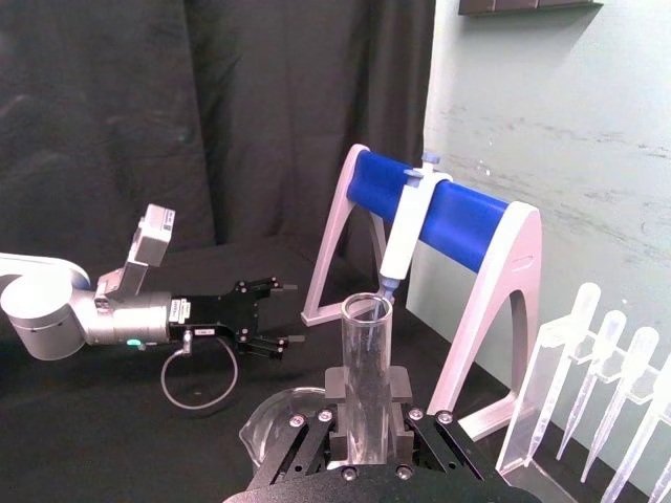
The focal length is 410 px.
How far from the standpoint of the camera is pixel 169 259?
82.9 cm

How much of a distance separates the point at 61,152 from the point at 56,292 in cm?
40.2

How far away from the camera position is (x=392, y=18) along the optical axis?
0.826m

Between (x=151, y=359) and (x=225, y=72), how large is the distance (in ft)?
1.733

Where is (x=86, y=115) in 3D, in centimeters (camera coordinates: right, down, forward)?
(-41.8, -23.1, 69.0)

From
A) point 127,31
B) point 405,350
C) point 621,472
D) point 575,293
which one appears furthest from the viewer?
point 575,293

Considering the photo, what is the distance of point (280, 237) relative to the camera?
3.110ft

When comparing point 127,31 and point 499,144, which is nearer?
point 127,31

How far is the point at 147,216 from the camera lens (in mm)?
362

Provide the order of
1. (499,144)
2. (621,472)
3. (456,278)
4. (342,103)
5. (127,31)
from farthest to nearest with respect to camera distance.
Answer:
(456,278)
(342,103)
(499,144)
(127,31)
(621,472)

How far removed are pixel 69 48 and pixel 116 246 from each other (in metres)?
0.349

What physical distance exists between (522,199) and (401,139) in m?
0.297

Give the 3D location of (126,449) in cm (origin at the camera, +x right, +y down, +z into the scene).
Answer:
(-22.2, 21.0, 43.6)

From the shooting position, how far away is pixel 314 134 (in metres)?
0.885

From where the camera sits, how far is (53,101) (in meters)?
0.662

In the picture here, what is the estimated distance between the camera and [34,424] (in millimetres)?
457

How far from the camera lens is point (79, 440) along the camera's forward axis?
1.451 ft

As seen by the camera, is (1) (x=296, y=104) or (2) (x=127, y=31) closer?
(2) (x=127, y=31)

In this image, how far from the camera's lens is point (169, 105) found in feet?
2.416

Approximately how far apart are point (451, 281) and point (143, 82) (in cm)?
78.6

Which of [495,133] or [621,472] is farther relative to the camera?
[495,133]

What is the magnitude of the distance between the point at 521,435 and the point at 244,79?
0.731 meters

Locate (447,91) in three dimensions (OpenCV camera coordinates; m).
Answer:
(0.247, -0.353, 0.902)
